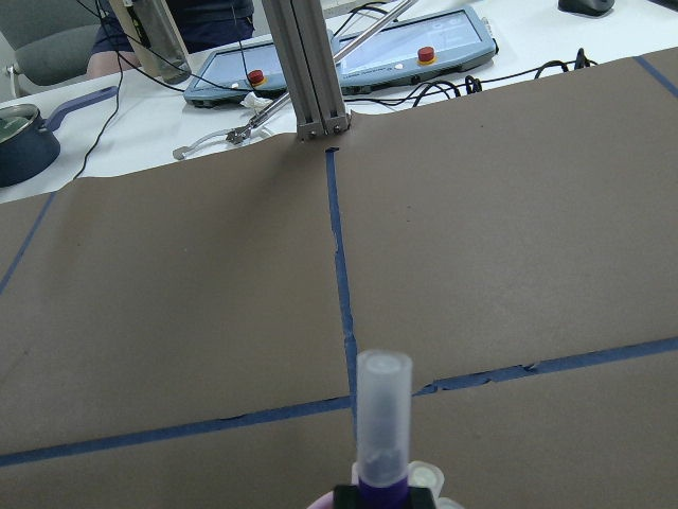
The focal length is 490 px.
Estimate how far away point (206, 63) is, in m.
1.09
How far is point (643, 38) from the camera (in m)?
0.83
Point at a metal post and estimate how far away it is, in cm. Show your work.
Location: (308, 64)
Endpoints: (283, 71), (332, 58)
Size in pixels = sqrt((332 - 283)^2 + (71 - 58)^2) = 51 px
Actual size: about 5.9 cm
Depth = focal length * actual size / size in pixels = 490 * 5.9 / 51 = 56.7 cm
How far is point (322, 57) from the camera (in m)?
0.56
